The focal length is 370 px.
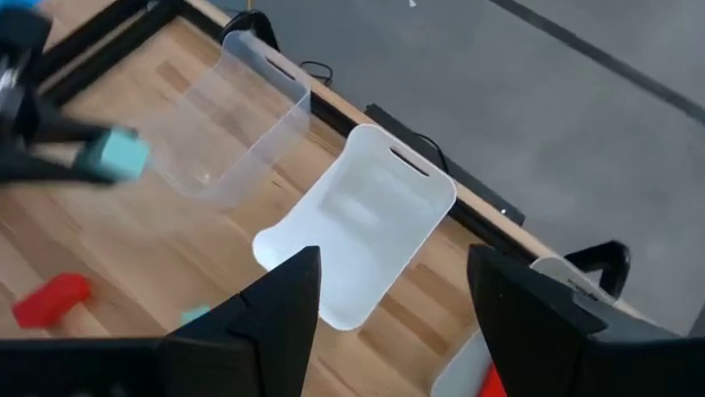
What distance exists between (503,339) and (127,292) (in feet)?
1.56

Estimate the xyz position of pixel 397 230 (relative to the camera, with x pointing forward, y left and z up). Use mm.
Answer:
(458, -56, -40)

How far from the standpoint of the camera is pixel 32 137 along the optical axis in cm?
28.3

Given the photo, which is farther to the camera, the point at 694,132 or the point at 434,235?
the point at 694,132

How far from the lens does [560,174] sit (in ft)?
4.62

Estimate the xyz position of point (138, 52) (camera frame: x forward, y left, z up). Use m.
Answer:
(0.559, 0.319, 0.219)

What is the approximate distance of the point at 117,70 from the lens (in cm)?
54.8

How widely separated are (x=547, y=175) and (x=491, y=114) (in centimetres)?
32.7

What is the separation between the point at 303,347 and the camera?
87 mm

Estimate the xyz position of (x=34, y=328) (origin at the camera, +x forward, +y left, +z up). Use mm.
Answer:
(431, 362, -149)

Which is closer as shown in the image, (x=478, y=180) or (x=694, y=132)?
(x=478, y=180)

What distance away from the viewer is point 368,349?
16.38 inches

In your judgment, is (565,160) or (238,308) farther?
(565,160)

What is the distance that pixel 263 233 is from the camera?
386mm

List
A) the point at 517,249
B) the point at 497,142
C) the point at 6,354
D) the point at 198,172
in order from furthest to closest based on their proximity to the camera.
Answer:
the point at 497,142 > the point at 198,172 > the point at 517,249 > the point at 6,354

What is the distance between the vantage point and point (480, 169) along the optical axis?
4.672ft

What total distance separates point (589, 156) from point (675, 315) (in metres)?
0.63

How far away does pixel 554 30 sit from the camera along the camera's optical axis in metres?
1.64

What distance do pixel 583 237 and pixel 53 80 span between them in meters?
1.54

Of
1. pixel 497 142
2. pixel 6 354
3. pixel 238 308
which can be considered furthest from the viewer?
pixel 497 142

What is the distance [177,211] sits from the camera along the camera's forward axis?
0.47 metres

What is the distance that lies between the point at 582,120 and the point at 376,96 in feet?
2.79

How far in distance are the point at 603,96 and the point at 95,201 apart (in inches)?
70.44
